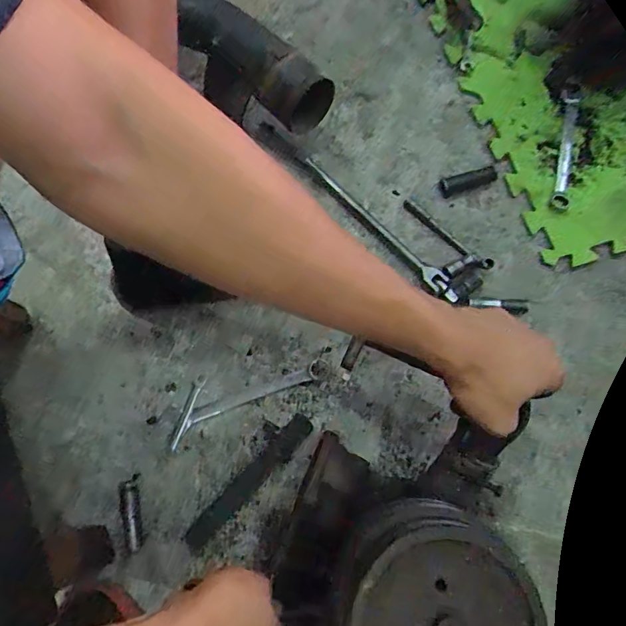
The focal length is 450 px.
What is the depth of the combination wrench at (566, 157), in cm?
65.8
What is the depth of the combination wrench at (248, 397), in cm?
58.2
